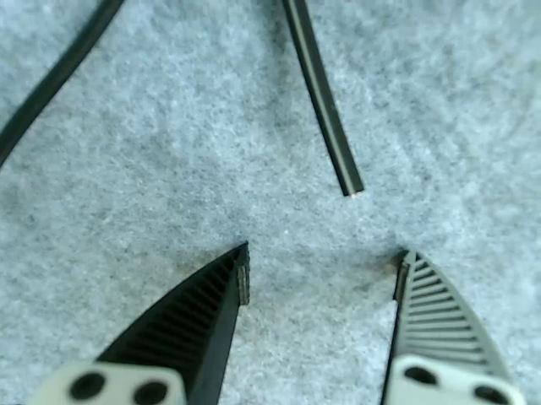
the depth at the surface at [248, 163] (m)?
0.105 m
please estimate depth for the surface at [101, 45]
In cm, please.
9.2 cm
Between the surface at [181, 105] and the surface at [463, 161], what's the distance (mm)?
74 mm
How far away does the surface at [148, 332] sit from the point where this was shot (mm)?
87 mm
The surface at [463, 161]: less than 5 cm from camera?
no
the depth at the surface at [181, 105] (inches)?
3.8 in
